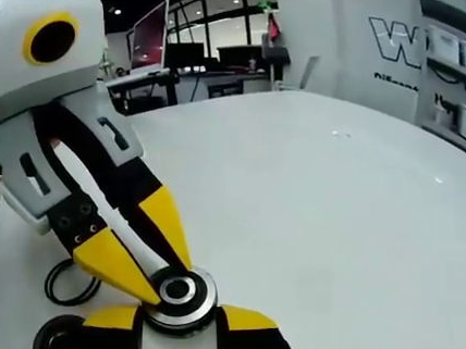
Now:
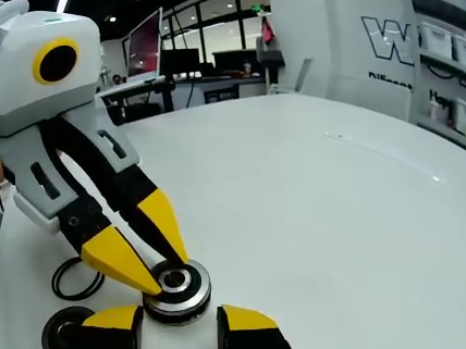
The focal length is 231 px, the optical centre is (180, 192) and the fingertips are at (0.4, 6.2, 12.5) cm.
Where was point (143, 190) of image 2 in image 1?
[145, 187]
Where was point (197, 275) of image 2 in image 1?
[203, 285]
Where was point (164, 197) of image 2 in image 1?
[169, 196]
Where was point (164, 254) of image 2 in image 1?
[167, 259]
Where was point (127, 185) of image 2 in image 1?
[129, 180]
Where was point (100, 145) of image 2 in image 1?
[100, 134]
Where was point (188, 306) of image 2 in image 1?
[192, 319]
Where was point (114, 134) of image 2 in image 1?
[116, 122]
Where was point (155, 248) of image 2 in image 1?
[156, 251]
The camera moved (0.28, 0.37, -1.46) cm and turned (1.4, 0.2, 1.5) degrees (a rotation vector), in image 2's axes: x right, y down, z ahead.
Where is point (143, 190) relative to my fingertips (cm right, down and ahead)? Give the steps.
Same point in image 1: (145, 187)
Lens distortion: small
With the camera's turn undone = (145, 187) rotated by (-1.4, -0.2, -1.5) degrees = (144, 194)
Disparity in y = 194 - 190 = 4 px, too small to triangulate
Depth: about 13.8 cm
Right of the camera = (x - centre x) * depth / focal length = (143 - 180) * 13.8 / 231 = -2.2 cm
Down from the camera = (y - centre y) * depth / focal length = (190 - 192) * 13.8 / 231 = -0.1 cm
Offset = (right, down, depth) - fingertips = (-2.2, -0.1, 13.8) - (0.4, 6.2, 12.5) = (-2.6, -6.3, 1.3) cm
Is that point where the fingertips would close? no
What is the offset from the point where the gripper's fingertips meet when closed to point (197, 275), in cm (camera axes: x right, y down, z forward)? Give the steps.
Same point in image 1: (203, 285)
Lens distortion: too large to triangulate
Depth: about 13.3 cm
Right of the camera: about 1.0 cm
Down from the camera: about 5.1 cm
Offset = (right, down, depth) - fingertips = (1.0, 5.1, 13.3) - (0.4, 6.2, 12.5) = (0.6, -1.1, 0.8) cm
Is that point where the fingertips would close? maybe
